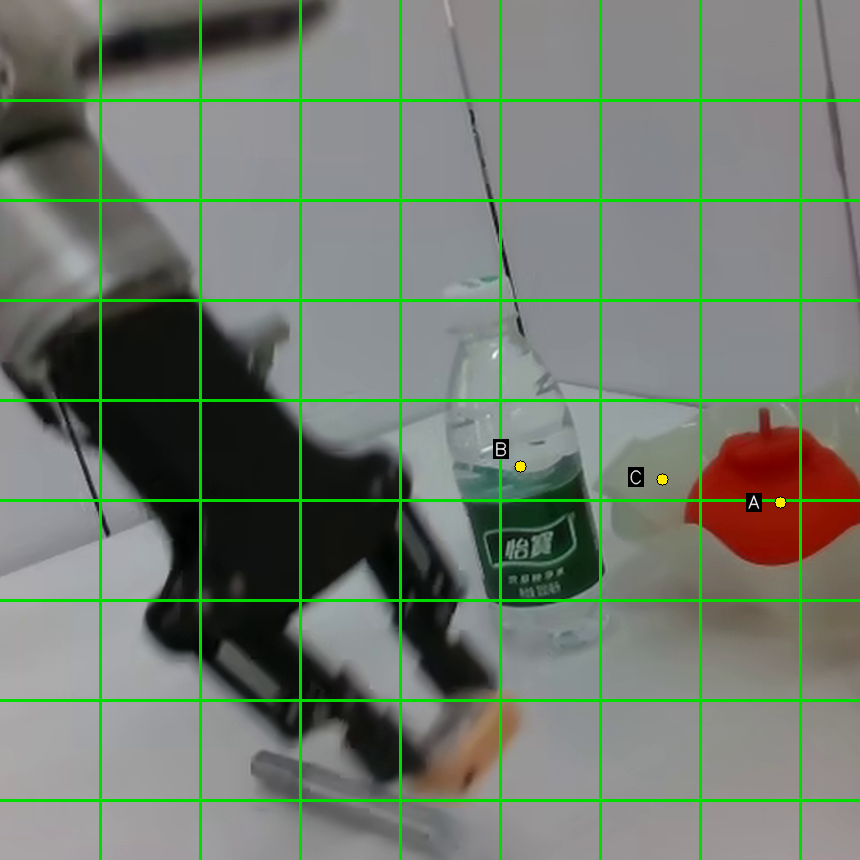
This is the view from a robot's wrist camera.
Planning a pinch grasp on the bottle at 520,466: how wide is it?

5.8 cm

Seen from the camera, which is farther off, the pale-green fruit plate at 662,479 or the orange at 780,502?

The pale-green fruit plate

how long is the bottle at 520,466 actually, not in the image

17.9 cm

